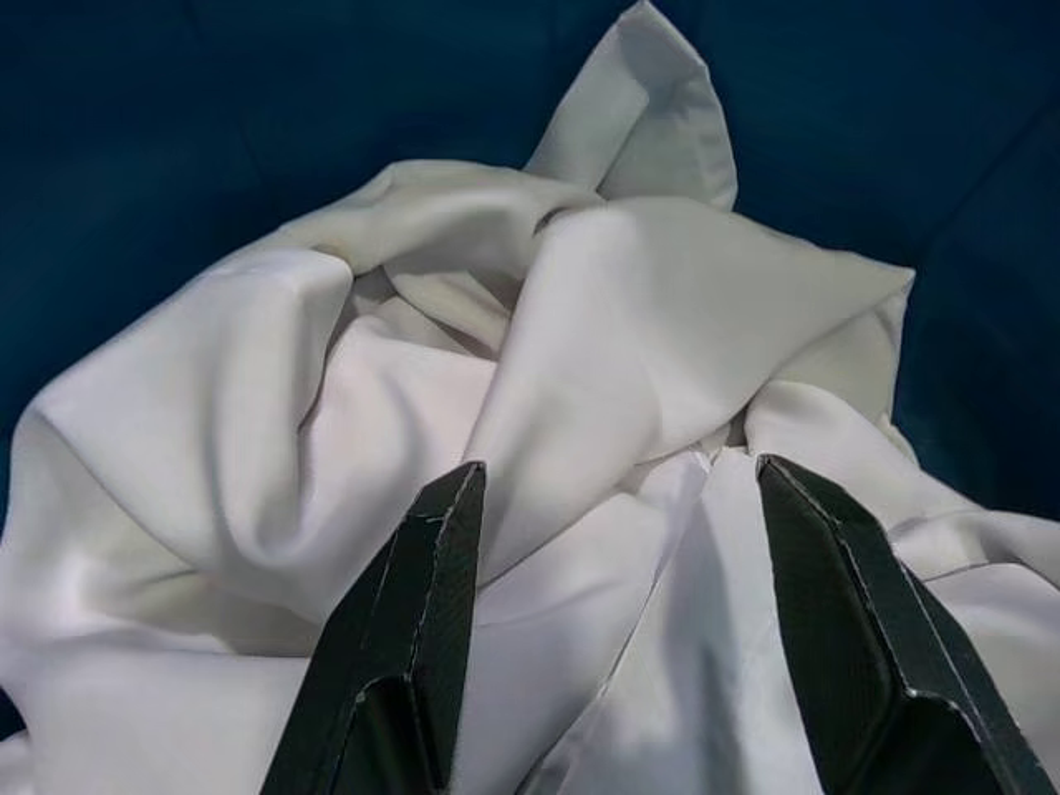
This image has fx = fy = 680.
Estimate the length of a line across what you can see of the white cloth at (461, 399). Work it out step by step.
True size ≈ 21.1 cm
Edges: (35, 399), (888, 399)
Size in pixels = 888 - 35 = 853 px
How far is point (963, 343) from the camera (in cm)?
20.4
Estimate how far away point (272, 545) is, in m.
0.12
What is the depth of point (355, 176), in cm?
17.6
